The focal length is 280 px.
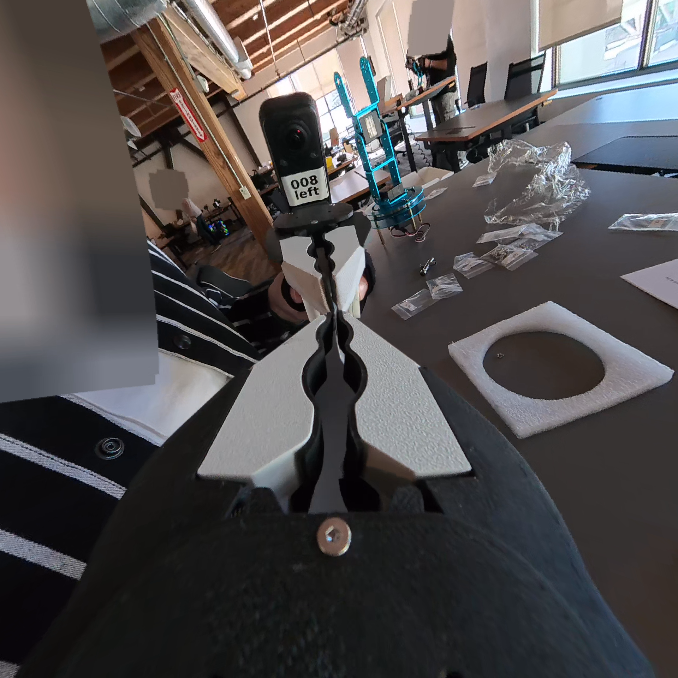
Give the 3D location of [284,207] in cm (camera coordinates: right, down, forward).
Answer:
(-55.4, -133.2, 288.9)

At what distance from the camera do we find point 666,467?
0.18m

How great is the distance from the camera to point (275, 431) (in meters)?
0.07

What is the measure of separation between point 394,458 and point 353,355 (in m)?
0.04

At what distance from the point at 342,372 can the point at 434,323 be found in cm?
13.4

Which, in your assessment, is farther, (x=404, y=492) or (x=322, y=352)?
(x=322, y=352)

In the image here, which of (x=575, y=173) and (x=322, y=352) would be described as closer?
(x=322, y=352)

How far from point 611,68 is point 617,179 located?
4830 mm

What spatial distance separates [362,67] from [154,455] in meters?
0.63

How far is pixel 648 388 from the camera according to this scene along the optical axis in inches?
8.22

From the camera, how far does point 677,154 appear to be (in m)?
0.42

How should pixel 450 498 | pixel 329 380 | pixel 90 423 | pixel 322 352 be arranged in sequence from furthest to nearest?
pixel 329 380 > pixel 90 423 > pixel 322 352 > pixel 450 498

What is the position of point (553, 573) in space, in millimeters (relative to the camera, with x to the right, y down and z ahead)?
(37, 40, 49)

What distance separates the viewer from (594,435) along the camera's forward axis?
20.6 centimetres

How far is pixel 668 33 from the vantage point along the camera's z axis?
8.857ft

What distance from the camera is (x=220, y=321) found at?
0.34 m

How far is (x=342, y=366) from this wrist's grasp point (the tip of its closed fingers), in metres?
0.23

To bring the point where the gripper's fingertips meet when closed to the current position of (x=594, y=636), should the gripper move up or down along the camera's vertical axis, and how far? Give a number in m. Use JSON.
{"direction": "down", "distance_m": 0.057}

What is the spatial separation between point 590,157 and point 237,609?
0.78m

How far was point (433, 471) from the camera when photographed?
0.213 ft

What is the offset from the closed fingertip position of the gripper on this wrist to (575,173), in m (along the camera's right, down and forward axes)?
(0.406, -0.270, 0.334)

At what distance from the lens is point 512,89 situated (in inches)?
106.76

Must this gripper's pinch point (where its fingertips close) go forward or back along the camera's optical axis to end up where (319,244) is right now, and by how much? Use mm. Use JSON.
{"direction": "forward", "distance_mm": 95}

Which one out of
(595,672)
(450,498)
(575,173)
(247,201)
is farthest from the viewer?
(247,201)

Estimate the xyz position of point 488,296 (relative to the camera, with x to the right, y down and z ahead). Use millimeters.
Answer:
(191, -54, 363)

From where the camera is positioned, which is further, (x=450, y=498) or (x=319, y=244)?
(x=319, y=244)

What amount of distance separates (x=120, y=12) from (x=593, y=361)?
3.38 meters
